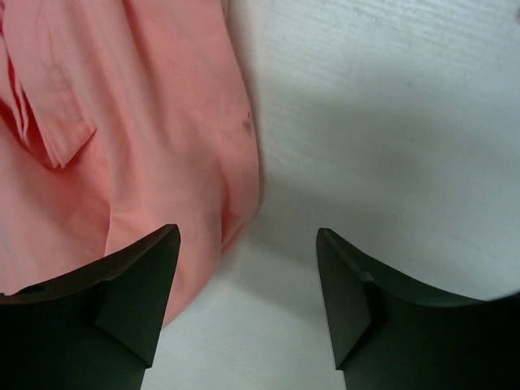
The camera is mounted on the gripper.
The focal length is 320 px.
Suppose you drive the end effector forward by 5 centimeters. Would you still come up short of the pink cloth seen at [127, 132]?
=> yes
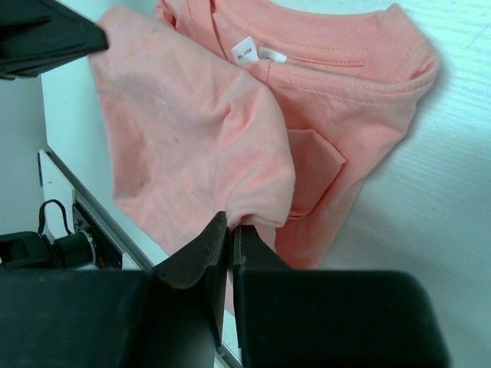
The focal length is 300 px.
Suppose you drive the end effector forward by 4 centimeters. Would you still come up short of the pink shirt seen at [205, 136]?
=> yes
